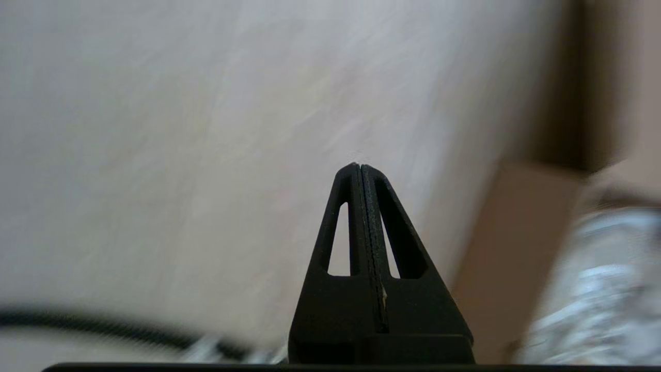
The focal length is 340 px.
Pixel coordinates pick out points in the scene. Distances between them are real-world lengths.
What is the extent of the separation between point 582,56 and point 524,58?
0.212 ft

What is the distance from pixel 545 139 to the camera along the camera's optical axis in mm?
352

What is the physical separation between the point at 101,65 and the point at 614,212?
544 mm

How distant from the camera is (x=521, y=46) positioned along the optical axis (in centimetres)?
32.6

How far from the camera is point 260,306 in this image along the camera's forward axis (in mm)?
353

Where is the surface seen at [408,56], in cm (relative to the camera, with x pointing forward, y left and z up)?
(31.5, -7.3, 12.7)

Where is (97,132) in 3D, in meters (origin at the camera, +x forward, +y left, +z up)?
(0.296, 0.208, 0.053)

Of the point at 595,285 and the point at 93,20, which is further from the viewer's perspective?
the point at 595,285

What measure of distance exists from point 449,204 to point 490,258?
6.6 cm

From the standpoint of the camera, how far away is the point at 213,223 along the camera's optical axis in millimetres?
328

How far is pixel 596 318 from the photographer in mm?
408

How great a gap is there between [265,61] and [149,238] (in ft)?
0.660

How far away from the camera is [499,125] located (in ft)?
1.122

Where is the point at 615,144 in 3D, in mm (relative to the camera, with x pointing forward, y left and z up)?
(229, -196, 32)

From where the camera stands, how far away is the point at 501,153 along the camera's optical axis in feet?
1.145

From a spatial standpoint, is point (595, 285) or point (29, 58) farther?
point (595, 285)

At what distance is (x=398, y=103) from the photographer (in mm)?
324

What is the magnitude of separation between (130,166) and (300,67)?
18.1 centimetres

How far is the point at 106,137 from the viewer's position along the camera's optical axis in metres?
0.298

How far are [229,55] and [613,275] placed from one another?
49.3cm
